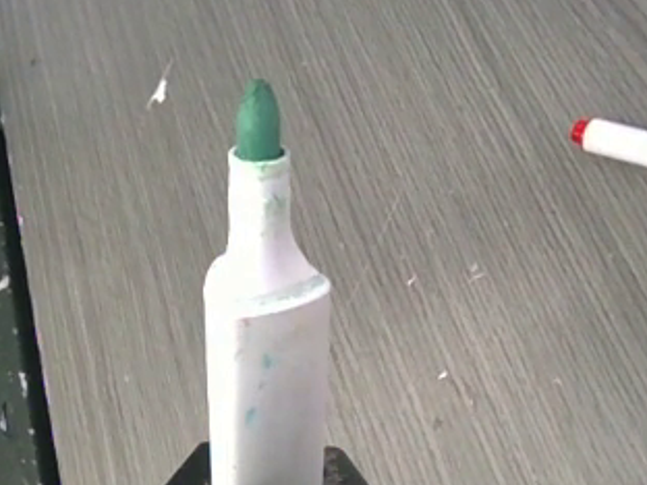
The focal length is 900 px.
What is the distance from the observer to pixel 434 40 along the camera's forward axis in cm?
32.4

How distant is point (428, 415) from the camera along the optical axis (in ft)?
0.903

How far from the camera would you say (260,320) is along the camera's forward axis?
9.5 centimetres

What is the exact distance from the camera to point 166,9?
420mm

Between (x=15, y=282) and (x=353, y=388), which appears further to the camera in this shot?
(x=15, y=282)

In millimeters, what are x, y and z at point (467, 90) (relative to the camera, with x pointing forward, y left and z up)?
(309, -47, 50)

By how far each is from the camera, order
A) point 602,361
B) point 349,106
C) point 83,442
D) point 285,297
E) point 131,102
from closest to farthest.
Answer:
1. point 285,297
2. point 602,361
3. point 349,106
4. point 83,442
5. point 131,102

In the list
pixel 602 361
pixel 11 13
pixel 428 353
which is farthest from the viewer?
pixel 11 13

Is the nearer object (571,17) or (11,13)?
(571,17)

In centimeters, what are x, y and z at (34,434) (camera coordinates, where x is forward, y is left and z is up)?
(37.7, 12.6, -8.3)

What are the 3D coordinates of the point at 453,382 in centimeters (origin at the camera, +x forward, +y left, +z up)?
(27.5, -4.0, -4.3)

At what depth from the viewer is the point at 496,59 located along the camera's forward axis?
0.306 metres

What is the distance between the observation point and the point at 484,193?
292 millimetres

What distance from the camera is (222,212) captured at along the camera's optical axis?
1.167 feet

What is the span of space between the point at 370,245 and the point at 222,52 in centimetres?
12.5

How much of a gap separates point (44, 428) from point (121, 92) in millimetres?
157

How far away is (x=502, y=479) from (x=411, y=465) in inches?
1.20

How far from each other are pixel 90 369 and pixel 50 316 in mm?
41

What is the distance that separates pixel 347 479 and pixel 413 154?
7.97 inches

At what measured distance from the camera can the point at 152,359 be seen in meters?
0.352

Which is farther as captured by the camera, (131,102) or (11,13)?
(11,13)

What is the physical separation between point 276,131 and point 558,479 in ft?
0.602

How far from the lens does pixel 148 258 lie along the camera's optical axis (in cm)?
37.4
